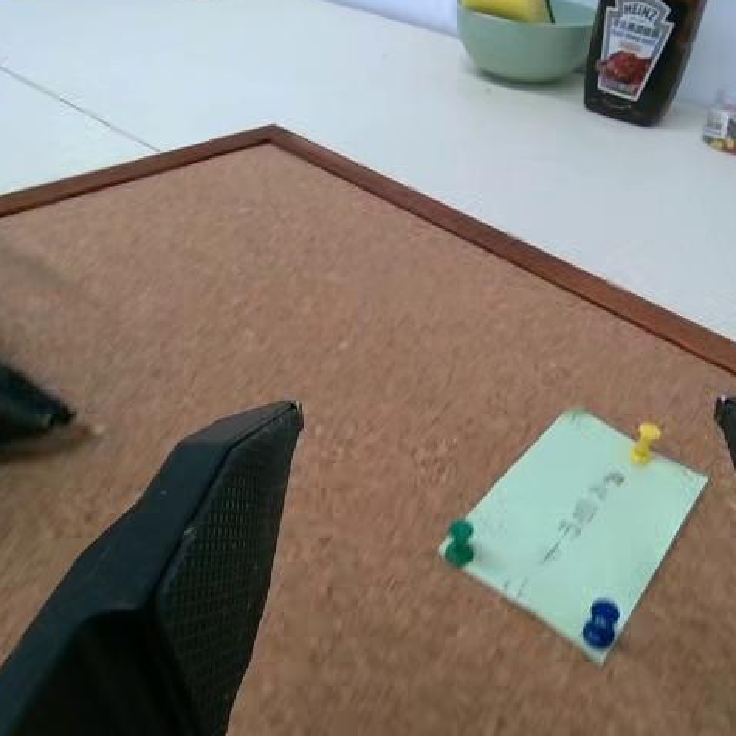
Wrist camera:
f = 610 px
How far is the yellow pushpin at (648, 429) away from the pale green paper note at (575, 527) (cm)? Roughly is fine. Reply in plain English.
The estimated distance from the pale green paper note at (575, 527) to the yellow pushpin at (648, 429) is 4 cm.
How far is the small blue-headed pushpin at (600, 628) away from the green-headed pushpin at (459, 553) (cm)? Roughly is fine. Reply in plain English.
The estimated distance from the green-headed pushpin at (459, 553) to the small blue-headed pushpin at (600, 628) is 4 cm.
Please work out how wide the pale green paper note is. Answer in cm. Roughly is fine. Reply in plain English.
The physical width of the pale green paper note comes out to 5 cm.
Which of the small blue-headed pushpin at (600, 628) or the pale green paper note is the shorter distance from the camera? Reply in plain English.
Between the small blue-headed pushpin at (600, 628) and the pale green paper note, the one that comes first in depth is the small blue-headed pushpin.
